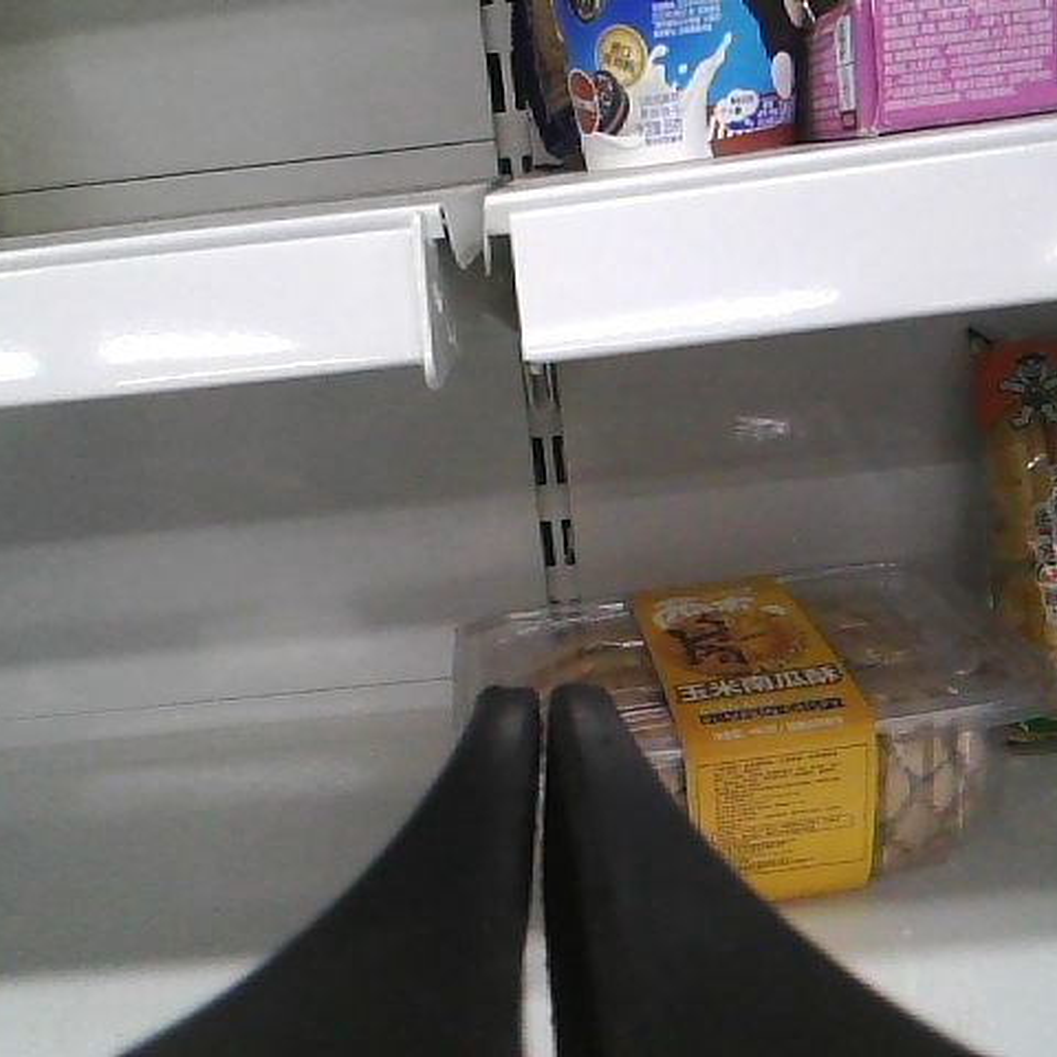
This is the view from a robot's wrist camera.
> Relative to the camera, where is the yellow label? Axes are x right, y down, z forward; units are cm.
[8.5, 8.4, 40.9]
